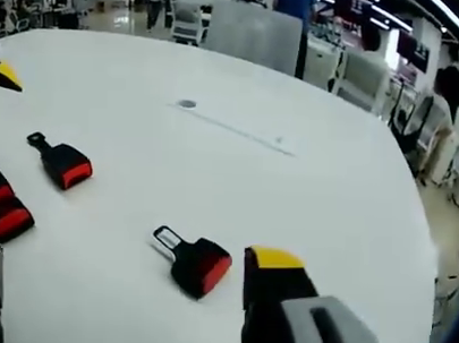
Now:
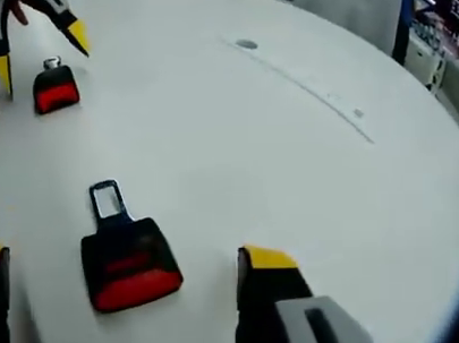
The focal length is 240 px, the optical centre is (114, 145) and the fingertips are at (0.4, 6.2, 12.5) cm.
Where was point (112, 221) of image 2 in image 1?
[181, 246]
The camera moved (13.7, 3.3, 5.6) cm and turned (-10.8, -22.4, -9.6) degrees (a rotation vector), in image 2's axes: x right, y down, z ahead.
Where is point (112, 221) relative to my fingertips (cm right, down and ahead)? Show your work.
Same point in image 1: (181, 246)
Lens distortion: noticeable, but triangulation still works here
With the camera's turn undone = (181, 246) rotated by (10.8, 22.4, 9.6) degrees = (273, 229)
Disparity in x = 273 - 112 = 161 px
Pixels from centre = 273 - 114 = 159 px
Depth = (focal length · move right - pixels from centre · move ahead) / disparity = (240 · 13.7 - 159 · 5.6) / 161 = (3288 - 890.4) / 161 = 2397.6 / 161 = 14.9 cm
Right of the camera ≈ -0.1 cm
Down from the camera ≈ 4.9 cm
Offset = (right, down, depth) - fingertips = (-0.1, 4.9, 14.9) - (0.4, 6.2, 12.5) = (-0.5, -1.3, 2.4) cm
Between the fingers? no
